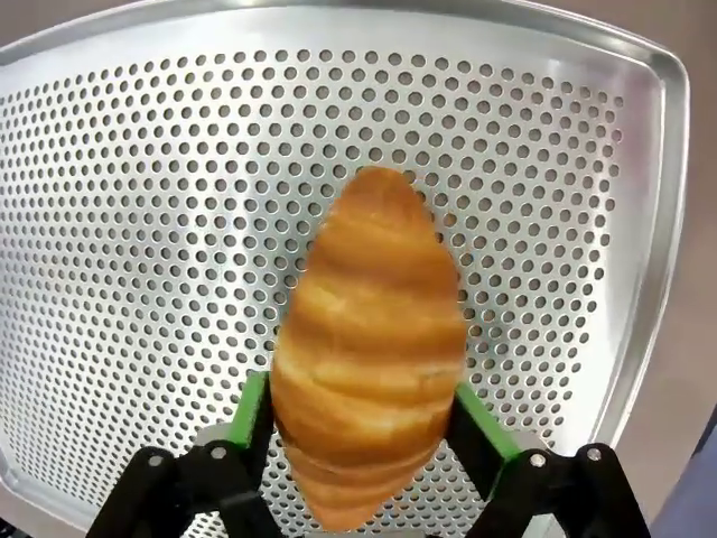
**is the point at (313, 220) closer than 10 in to the camera
1. Yes
2. No**
1

**Depth comparison between the point at (611, 465) and the point at (461, 202): which is farther?
1. the point at (461, 202)
2. the point at (611, 465)**
1

**From the camera's point of view, is the point at (518, 304) more than 8.3 in away?
1. Yes
2. No**
2

**Depth check: which is nearer the camera, the point at (320, 314) or the point at (65, 183)?
1. the point at (65, 183)
2. the point at (320, 314)**
2

**The point at (461, 202) and the point at (611, 465): distance?
1. 4.0 in
2. 7.1 in**
1

**Distance of the point at (691, 121) from the lens?
1. 4.9 in
2. 2.4 in**
1

